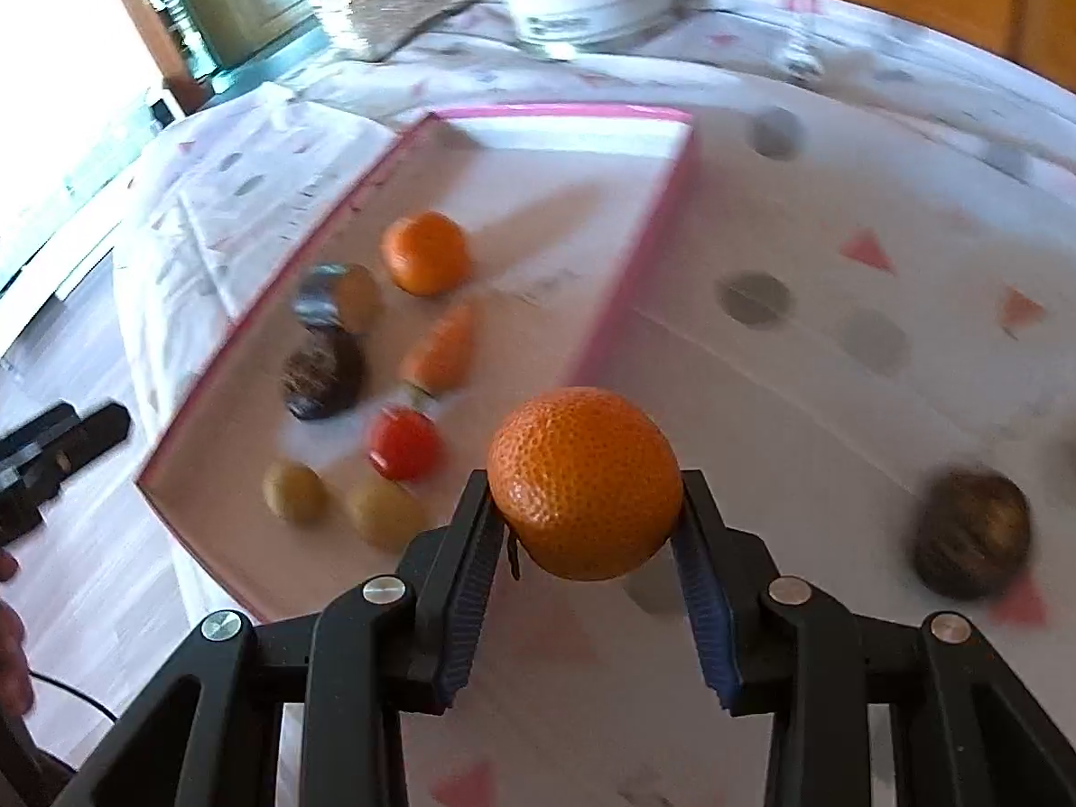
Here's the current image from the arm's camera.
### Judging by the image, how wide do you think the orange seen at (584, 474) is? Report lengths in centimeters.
3 cm.

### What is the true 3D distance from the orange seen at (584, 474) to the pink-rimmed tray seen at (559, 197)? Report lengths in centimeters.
23 cm.

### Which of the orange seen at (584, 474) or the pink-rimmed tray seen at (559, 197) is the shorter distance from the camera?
The orange.

